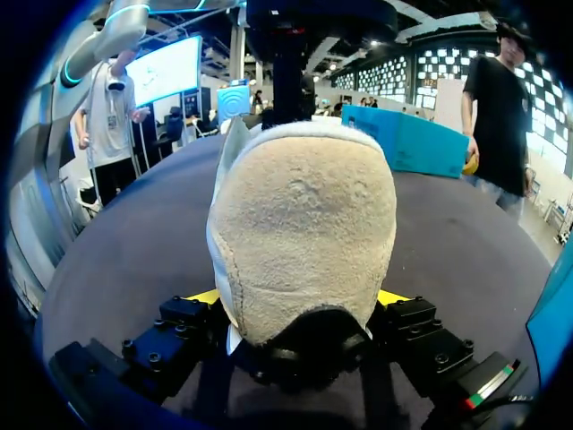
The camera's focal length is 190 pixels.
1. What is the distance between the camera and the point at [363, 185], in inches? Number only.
2.3
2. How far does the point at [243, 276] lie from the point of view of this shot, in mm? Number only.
63
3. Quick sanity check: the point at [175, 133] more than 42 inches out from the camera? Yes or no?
yes
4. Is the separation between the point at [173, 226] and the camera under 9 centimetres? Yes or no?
no
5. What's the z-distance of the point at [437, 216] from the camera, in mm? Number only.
233
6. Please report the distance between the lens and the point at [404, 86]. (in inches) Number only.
175.3
